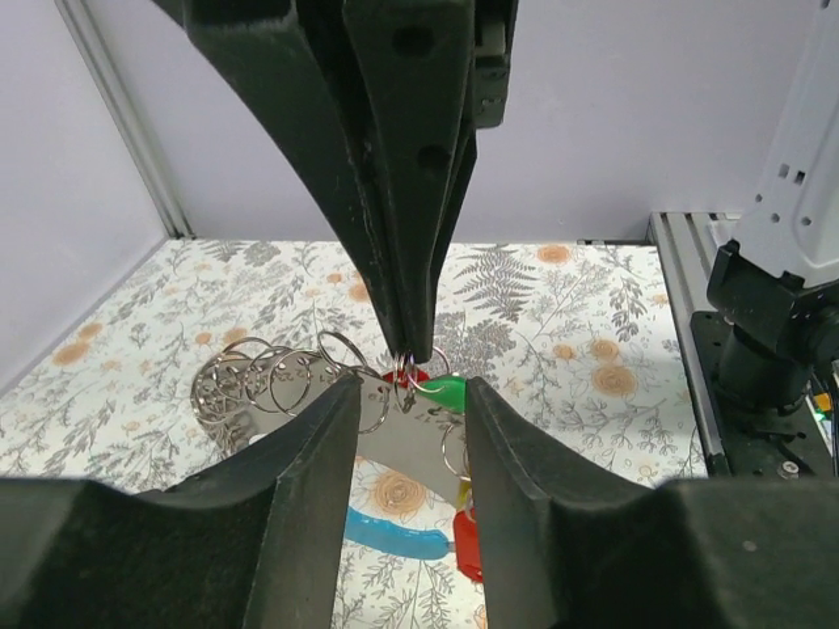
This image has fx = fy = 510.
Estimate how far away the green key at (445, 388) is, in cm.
18.5
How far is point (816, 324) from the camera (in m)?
0.328
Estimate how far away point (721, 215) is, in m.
0.659
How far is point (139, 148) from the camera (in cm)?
75.8
